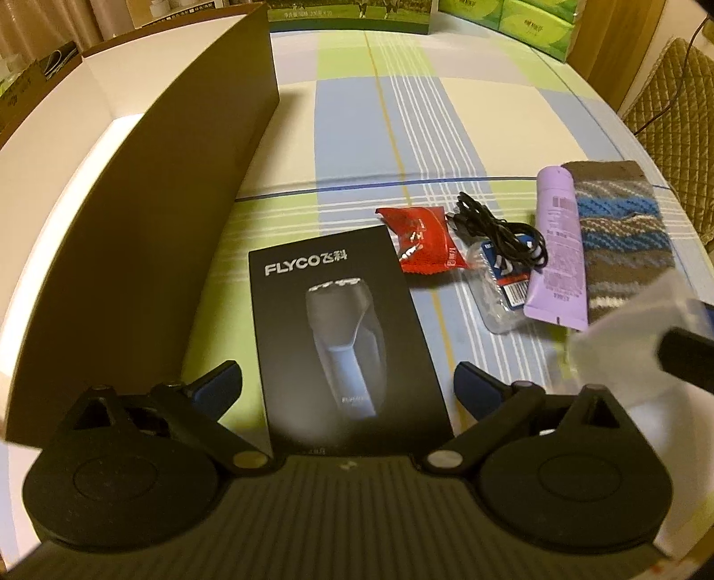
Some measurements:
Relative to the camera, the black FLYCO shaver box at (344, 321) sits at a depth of 16 cm.
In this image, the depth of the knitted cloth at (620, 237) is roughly 17 cm.
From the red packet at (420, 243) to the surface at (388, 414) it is 11 cm.
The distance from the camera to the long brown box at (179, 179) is 16 cm.
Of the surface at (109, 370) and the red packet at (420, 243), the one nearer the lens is the surface at (109, 370).
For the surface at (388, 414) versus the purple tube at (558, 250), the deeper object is the purple tube at (558, 250).
